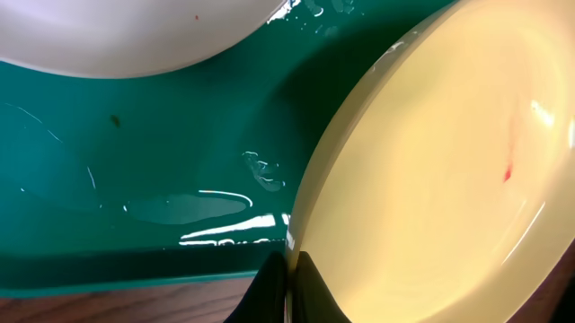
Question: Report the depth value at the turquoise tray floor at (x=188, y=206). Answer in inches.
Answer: 6.2 inches

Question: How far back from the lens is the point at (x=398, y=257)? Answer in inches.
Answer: 5.3 inches

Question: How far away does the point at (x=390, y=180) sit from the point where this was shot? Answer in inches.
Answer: 4.5 inches

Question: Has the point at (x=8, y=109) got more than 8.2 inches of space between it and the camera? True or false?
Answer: False

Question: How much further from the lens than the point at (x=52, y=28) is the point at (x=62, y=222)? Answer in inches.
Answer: 1.4 inches

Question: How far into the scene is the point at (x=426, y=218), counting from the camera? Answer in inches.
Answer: 5.2 inches

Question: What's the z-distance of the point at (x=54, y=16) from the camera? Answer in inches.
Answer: 4.5 inches

